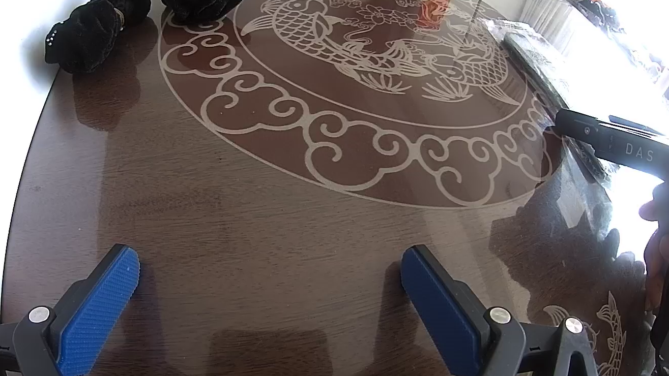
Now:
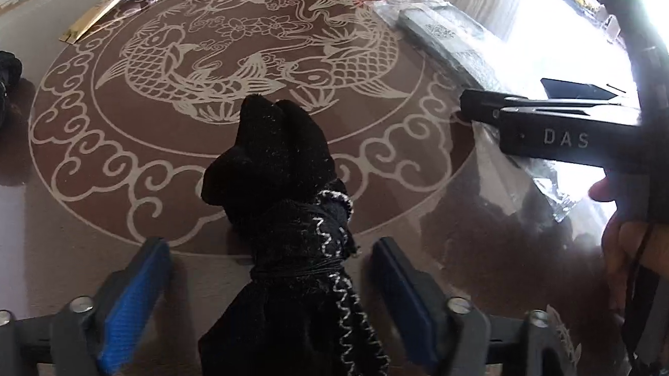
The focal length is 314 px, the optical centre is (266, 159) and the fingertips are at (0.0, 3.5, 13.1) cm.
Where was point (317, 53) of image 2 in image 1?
[448, 52]
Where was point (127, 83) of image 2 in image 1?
[279, 37]
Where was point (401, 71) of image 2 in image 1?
[511, 83]
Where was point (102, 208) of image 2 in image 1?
[271, 145]
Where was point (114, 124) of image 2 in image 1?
[273, 70]
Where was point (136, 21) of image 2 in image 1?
out of view
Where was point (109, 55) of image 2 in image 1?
[249, 9]
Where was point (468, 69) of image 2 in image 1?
[560, 94]
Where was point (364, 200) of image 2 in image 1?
[499, 178]
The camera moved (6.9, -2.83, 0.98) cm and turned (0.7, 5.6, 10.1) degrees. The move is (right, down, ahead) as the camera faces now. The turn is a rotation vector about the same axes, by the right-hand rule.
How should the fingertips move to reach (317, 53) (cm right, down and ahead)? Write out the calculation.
Same point in image 1: (448, 52)
Lens distortion: too large to triangulate
Depth ≈ 20.5 cm
Right of the camera ≈ 3.5 cm
Down from the camera ≈ -7.3 cm
Offset = (right, down, depth) - fingertips = (3.5, -7.3, 20.5) - (0.0, 3.5, 13.1) = (3.5, -10.8, 7.4) cm
Would closing now pinch that exact spot? no
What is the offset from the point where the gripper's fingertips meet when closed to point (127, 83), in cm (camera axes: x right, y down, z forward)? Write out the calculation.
Same point in image 1: (279, 37)
Lens distortion: too large to triangulate
Depth ≈ 19.5 cm
Right of the camera ≈ -9.5 cm
Down from the camera ≈ -5.2 cm
Offset = (right, down, depth) - fingertips = (-9.5, -5.2, 19.5) - (0.0, 3.5, 13.1) = (-9.5, -8.7, 6.4) cm
Would closing now pinch that exact spot? no
